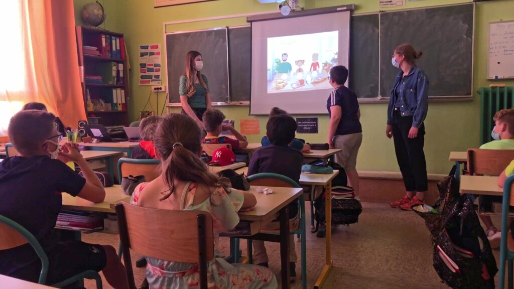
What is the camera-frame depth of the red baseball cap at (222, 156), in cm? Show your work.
Edge pixels: (209, 162), (235, 162)
Physical size across the view: about 18.0 cm
Size in the image = 235 - 209 = 26 px
Focal length: about 420 px
Distance from the camera = focal length * physical size / size in the image = 420 * 18.0 / 26 = 290.8 cm
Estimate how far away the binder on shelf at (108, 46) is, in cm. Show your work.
Edge pixels: (107, 34), (108, 57)
Physical size across the view: about 31.7 cm
Size in the image = sqrt((108 - 107)^2 + (57 - 34)^2) = 23 px
Distance from the camera = focal length * physical size / size in the image = 420 * 31.7 / 23 = 578.9 cm
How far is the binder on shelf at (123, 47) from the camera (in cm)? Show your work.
Edge pixels: (122, 37), (123, 59)
Physical size across the view: about 32.6 cm
Size in the image = sqrt((123 - 122)^2 + (59 - 37)^2) = 22 px
Distance from the camera = focal length * physical size / size in the image = 420 * 32.6 / 22 = 622.4 cm
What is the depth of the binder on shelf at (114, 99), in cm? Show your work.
Edge pixels: (114, 88), (114, 110)
Physical size across the view: about 31.9 cm
Size in the image = 110 - 88 = 22 px
Distance from the camera = focal length * physical size / size in the image = 420 * 31.9 / 22 = 609.0 cm
